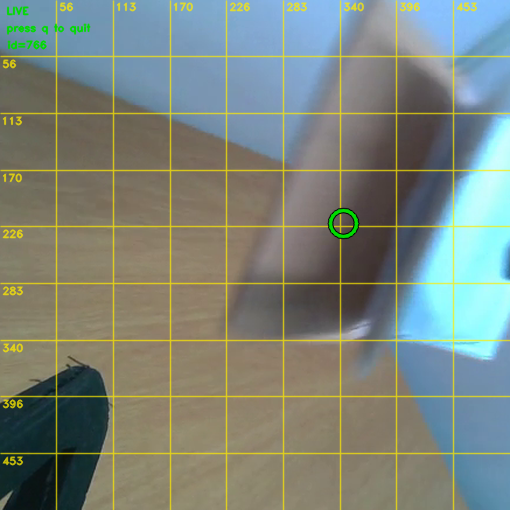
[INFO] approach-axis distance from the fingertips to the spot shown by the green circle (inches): 3.2
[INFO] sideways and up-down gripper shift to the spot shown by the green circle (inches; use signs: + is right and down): +0.3, -0.1
